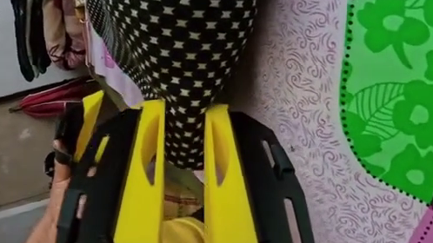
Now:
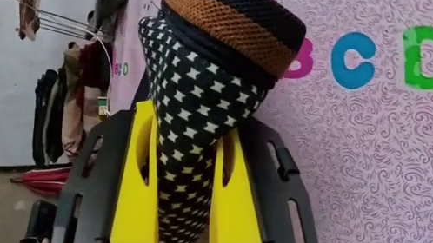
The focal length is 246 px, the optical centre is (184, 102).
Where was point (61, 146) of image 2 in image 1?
[46, 53]
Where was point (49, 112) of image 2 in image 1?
[29, 20]
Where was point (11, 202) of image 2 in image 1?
[15, 133]
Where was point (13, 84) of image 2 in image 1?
out of view
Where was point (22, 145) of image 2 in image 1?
[14, 71]
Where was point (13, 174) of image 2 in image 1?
[11, 103]
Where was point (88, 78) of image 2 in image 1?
out of view
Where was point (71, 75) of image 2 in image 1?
out of view
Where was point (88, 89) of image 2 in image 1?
out of view
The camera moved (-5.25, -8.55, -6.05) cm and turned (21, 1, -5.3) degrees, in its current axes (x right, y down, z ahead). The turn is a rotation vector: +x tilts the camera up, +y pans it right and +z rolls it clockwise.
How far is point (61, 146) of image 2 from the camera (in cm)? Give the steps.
In image 1: (46, 53)
Lens distortion: too large to triangulate
Depth ≈ 109.6 cm
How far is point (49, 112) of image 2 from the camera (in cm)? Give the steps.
In image 1: (29, 20)
Lens distortion: too large to triangulate
Depth ≈ 102.3 cm
